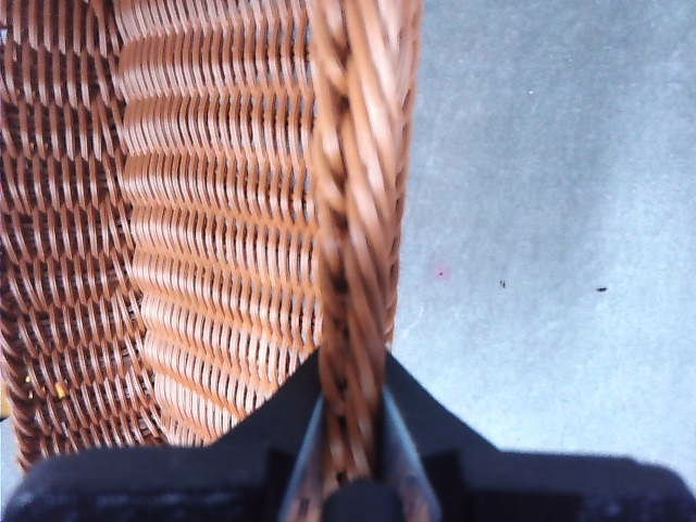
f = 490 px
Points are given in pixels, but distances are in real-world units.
Point <449, 333> and point <517, 89> sit about 150mm from each other.
The distance between the camera and point <128, 455> comes out to 56mm.
As far as I can tell, point <258, 24> is 176mm from the camera.
From the lens, point <65, 450> is about 230mm away.
In camera coordinates, point <486, 136> has a depth of 291mm.
The distance between the lens and point <517, 89> is 284mm.
